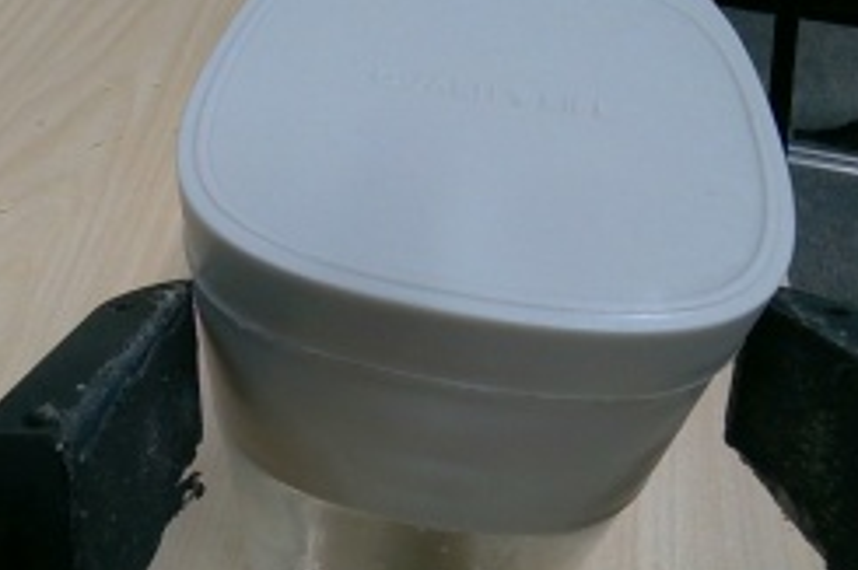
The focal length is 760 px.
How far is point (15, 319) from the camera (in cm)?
21.0
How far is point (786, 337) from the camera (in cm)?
8.6
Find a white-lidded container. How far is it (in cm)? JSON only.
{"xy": [481, 211], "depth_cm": 7.5}
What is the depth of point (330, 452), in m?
0.085
